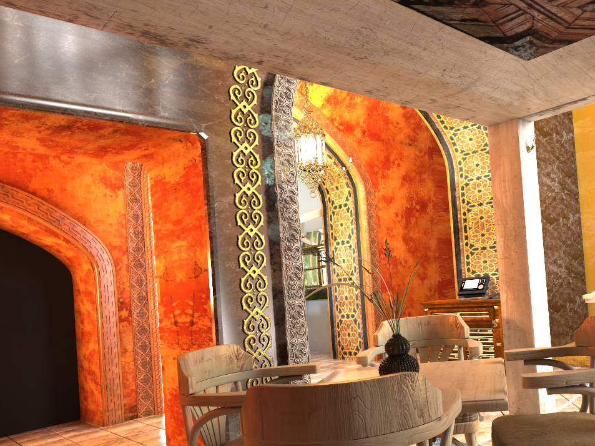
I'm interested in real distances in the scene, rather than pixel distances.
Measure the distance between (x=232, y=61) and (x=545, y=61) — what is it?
159 centimetres

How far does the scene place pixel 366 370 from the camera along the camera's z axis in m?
2.98

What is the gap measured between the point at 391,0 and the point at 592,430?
208 centimetres

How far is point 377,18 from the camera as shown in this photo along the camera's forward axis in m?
2.26

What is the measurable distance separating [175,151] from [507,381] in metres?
3.32

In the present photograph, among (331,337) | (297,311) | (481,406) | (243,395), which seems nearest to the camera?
(481,406)

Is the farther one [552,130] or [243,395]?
[552,130]

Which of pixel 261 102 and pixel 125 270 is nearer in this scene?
pixel 261 102

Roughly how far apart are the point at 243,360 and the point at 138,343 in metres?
4.48

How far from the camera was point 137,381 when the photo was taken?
7.18 metres

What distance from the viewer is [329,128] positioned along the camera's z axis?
9427 millimetres

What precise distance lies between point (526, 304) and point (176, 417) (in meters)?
3.25

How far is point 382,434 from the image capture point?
1.50 meters

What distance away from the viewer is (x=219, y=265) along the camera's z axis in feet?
14.6

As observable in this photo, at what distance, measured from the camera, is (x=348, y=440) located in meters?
1.50

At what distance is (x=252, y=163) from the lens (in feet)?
15.6

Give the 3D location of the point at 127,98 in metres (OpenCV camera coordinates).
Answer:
(-1.17, -0.87, 4.27)

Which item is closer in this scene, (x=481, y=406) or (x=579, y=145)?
(x=481, y=406)

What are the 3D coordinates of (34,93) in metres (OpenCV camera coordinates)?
(-1.62, -0.80, 3.95)

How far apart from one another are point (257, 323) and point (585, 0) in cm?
339

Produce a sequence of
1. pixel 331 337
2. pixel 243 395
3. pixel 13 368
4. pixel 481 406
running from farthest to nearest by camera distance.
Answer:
pixel 331 337, pixel 13 368, pixel 243 395, pixel 481 406

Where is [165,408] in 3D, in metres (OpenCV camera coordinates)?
(-1.15, 1.69, 5.17)

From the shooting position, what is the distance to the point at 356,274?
970 centimetres
